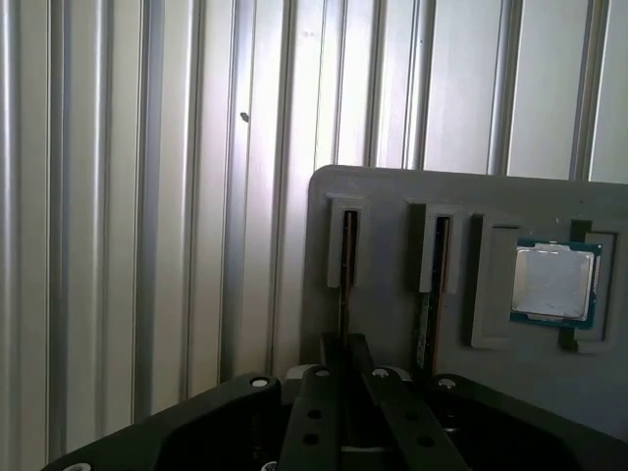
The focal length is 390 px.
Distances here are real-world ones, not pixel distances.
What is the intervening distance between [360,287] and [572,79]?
134mm

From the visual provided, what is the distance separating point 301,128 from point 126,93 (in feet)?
0.259

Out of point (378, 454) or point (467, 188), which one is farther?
point (467, 188)

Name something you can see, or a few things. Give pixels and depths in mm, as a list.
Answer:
- ram (342,295): 169 mm
- processor (554,283): 164 mm
- ribbed desk (148,196): 174 mm
- grey tray (392,196): 166 mm

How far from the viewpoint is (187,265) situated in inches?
6.96

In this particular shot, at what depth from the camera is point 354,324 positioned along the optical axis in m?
0.170

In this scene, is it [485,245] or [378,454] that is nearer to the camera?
[378,454]

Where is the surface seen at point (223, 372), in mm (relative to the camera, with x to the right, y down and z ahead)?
(-43, 62, 181)

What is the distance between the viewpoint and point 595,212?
170 millimetres

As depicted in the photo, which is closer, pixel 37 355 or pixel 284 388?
pixel 284 388

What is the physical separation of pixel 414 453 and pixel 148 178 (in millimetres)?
153

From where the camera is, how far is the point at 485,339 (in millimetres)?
165

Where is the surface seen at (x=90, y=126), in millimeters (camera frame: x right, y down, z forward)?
(-99, -51, 170)

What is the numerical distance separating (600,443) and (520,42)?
16.4cm

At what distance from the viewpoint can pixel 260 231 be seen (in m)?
0.176

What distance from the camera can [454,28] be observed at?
171 mm

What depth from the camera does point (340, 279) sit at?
169 millimetres

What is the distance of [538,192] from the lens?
6.68 inches
